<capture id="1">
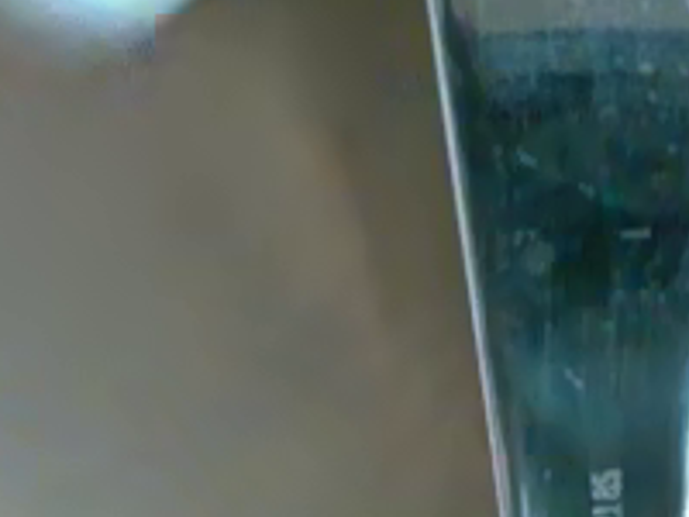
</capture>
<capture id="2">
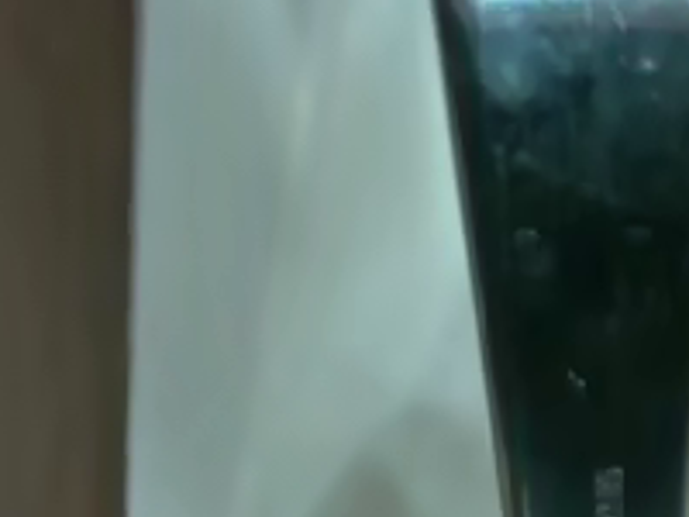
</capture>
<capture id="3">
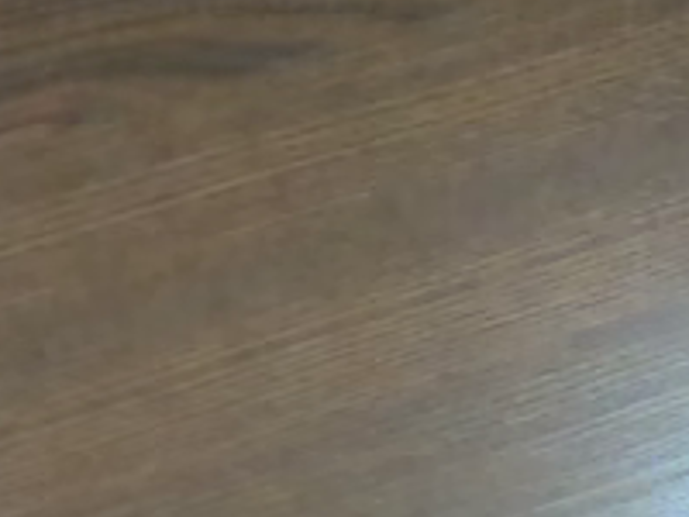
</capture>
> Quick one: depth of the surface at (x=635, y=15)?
31.5 cm
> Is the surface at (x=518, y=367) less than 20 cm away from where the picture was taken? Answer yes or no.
no
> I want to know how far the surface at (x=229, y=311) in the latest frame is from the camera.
32.2 cm
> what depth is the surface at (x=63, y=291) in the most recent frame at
32.0 cm
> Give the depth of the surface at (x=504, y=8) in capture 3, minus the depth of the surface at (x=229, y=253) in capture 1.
19.0 cm
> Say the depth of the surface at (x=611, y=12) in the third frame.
31.5 cm
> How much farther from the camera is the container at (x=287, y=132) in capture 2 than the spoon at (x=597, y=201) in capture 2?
7.3 cm
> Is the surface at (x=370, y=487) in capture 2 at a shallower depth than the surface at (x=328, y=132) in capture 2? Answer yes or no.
no
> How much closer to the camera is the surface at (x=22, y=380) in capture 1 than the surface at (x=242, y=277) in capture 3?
16.5 cm
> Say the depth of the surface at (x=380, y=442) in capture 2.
23.4 cm
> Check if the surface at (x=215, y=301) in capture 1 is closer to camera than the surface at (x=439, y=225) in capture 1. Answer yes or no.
no
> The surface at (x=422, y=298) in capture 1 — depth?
11.3 cm
